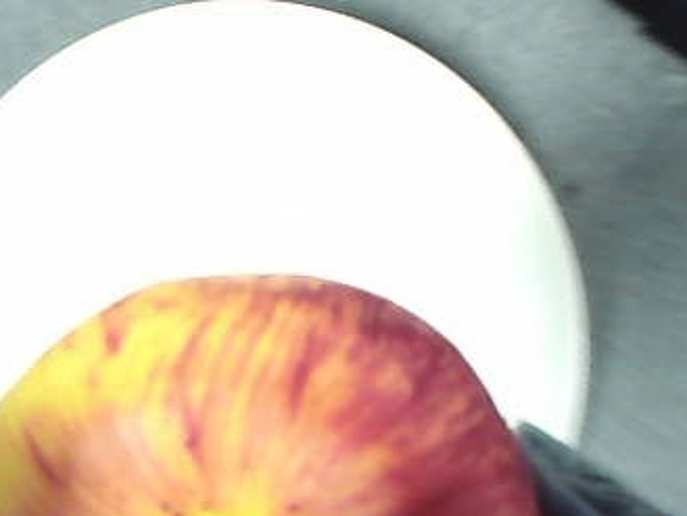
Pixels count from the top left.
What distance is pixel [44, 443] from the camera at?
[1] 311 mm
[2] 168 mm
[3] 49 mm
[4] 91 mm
4

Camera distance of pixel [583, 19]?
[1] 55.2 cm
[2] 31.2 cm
2

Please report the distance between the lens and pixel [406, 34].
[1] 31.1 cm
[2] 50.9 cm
1

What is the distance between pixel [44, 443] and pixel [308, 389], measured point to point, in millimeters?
27 mm.

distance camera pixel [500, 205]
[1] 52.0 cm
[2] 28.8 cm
2

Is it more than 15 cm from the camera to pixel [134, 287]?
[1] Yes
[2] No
1

